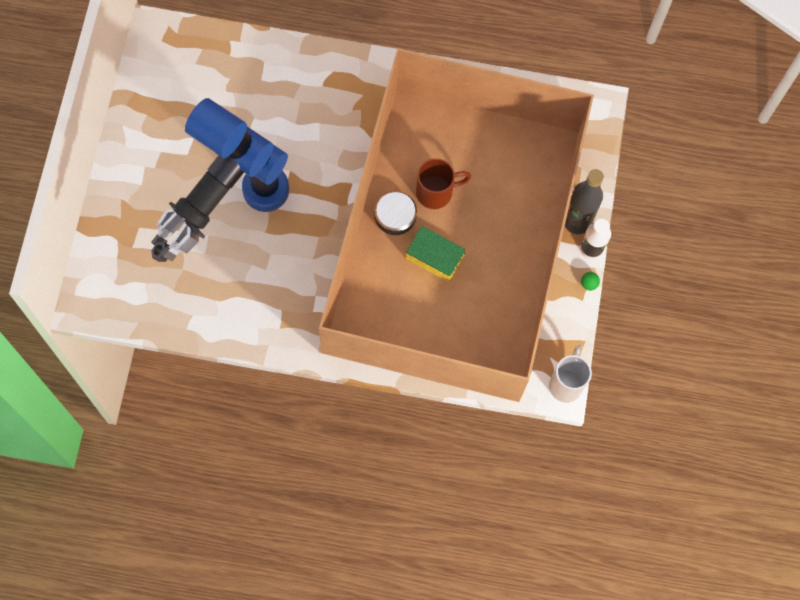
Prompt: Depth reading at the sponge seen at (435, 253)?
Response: approximately 2.8 m

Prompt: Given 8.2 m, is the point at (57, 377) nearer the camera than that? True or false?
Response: true

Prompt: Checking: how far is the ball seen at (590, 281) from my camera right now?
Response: approximately 2.8 m

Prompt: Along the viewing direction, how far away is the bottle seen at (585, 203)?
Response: approximately 2.7 m

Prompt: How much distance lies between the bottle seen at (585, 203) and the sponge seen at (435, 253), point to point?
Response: approximately 0.3 m

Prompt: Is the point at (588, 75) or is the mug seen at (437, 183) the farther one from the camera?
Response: the point at (588, 75)

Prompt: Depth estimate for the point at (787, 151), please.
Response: approximately 3.8 m

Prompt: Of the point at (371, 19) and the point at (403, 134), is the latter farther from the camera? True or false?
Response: false

